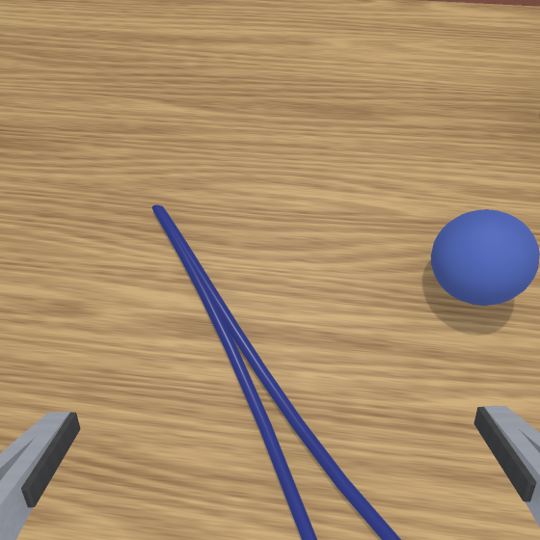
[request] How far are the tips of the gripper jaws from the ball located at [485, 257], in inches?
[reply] 4.9 inches
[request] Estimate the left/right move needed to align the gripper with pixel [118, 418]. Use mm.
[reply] Left: 68 millimetres
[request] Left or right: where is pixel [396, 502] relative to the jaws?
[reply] Right
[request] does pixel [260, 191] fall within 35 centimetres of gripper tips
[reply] Yes
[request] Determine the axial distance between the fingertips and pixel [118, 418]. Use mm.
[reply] 77 millimetres
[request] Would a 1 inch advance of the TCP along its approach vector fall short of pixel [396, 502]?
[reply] Yes
